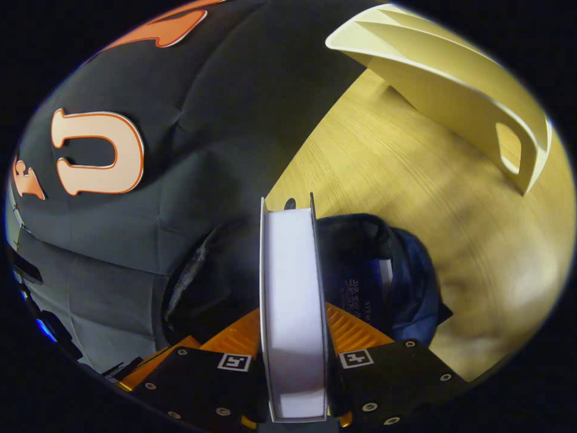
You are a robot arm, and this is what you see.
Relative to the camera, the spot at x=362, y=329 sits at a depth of 88mm.
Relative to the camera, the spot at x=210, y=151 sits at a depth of 394mm.
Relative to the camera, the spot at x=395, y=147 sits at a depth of 255mm.
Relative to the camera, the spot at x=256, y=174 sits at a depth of 528mm.
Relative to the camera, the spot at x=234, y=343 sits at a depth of 83mm.
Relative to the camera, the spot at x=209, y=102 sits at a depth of 284mm.
